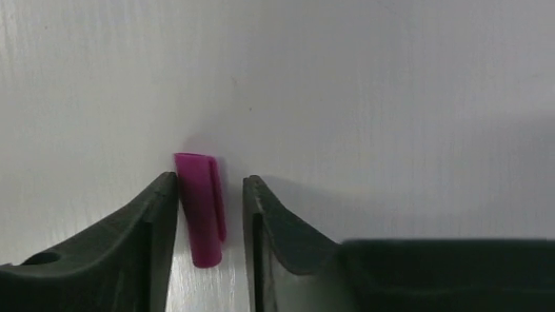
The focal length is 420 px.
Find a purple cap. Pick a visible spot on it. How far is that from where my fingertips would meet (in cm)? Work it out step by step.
Where the fingertips would meet: pixel (217, 178), depth ≈ 14.9 cm
Purple cap: pixel (200, 214), depth ≈ 14.7 cm
Ahead = object depth − fingertip depth = 14.7 − 14.9 = -0.2 cm
Right of the fingertips ≈ -0.6 cm
Down from the fingertips ≈ 1.2 cm
Total distance = √(ahead² + right² + down²) = √((-0.2)² + (-0.6)² + 1.2²) = 1.4 cm
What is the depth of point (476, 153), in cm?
14.8
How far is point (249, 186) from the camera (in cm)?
13.0
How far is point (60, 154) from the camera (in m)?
0.153
